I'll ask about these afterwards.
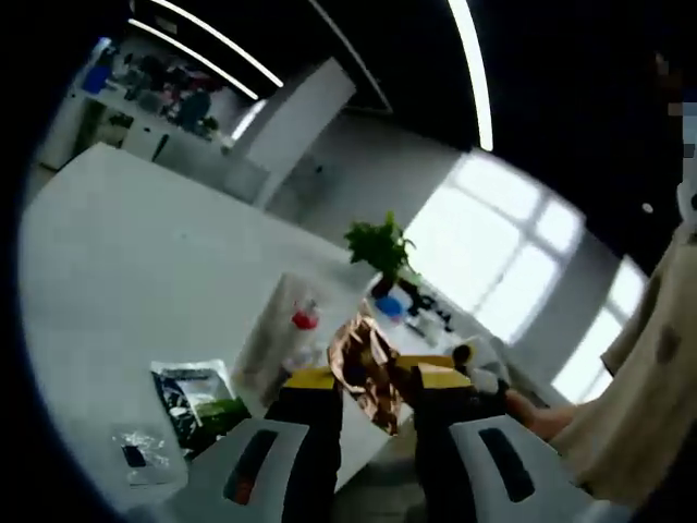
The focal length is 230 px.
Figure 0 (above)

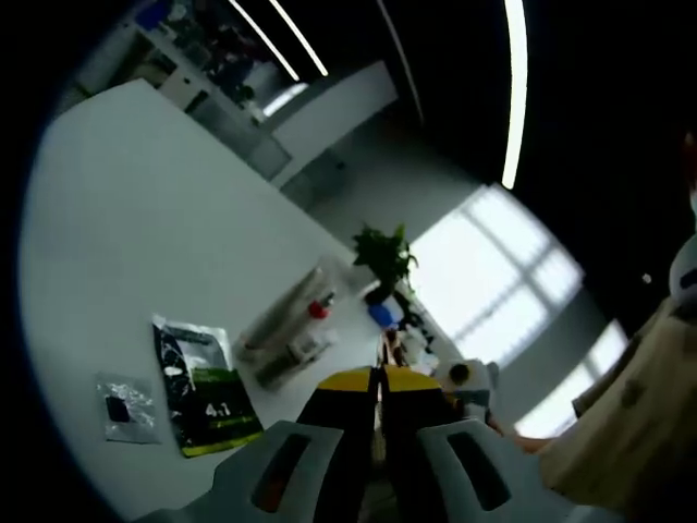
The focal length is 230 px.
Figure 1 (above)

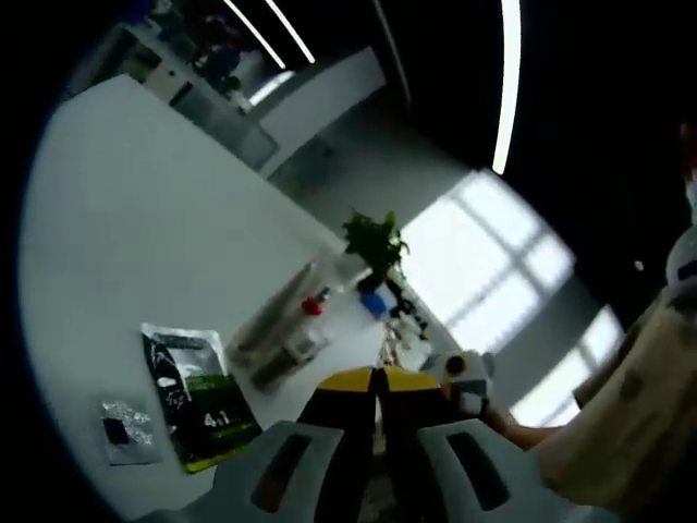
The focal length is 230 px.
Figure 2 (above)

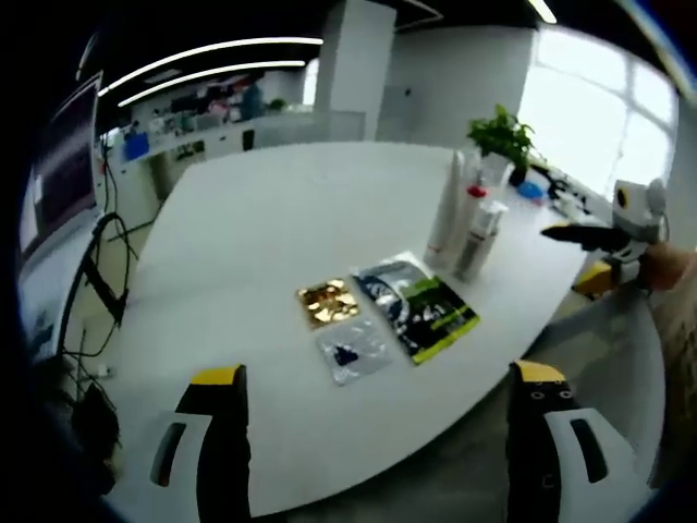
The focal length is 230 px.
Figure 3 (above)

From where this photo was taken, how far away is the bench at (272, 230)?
38.2 cm
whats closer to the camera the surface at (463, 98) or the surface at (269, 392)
the surface at (269, 392)
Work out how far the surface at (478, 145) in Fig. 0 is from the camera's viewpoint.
231.6 cm
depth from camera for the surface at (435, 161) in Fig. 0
252.0 cm
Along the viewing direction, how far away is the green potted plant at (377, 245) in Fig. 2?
108.9 cm
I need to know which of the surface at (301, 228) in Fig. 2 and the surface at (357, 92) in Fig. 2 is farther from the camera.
the surface at (357, 92) in Fig. 2
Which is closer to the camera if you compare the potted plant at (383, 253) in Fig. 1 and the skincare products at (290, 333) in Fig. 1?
the skincare products
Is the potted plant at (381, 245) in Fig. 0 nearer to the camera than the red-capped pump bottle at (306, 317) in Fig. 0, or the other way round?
the red-capped pump bottle
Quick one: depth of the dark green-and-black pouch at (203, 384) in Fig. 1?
18.2 cm
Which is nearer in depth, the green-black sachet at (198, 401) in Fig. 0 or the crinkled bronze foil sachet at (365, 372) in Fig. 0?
the crinkled bronze foil sachet
